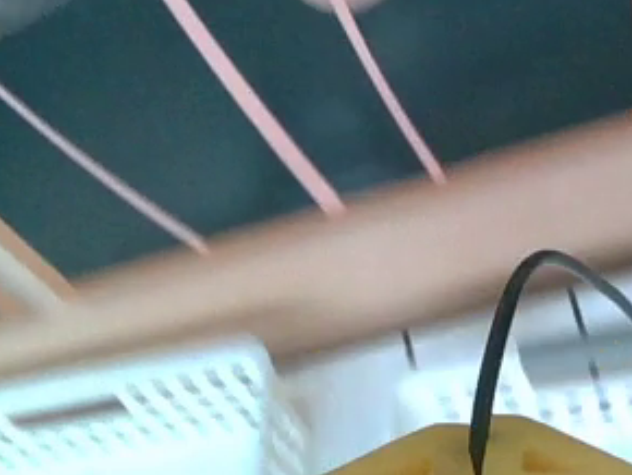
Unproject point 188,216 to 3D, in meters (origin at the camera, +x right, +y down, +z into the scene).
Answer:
(-0.061, -0.011, 0.439)

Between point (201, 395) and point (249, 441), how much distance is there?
0.047 meters

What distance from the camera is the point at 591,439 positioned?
0.427 m

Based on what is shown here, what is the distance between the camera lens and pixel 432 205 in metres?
0.443

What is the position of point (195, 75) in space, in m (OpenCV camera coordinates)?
(-0.050, -0.068, 0.368)

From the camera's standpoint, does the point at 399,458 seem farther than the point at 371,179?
No

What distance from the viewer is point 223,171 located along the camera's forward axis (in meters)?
0.415

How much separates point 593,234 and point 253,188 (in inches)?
7.54

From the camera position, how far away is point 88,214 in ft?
1.421

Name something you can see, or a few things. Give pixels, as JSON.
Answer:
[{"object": "black cable", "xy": [620, 299]}]

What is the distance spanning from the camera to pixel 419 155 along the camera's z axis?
0.415m

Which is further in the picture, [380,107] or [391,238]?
[391,238]

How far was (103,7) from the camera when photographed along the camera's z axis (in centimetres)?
33.9

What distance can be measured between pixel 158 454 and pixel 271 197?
0.181m

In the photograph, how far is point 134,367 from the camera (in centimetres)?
47.2

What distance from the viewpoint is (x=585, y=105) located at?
0.394 m

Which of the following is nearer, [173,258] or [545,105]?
[545,105]

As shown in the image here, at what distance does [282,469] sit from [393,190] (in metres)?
0.148
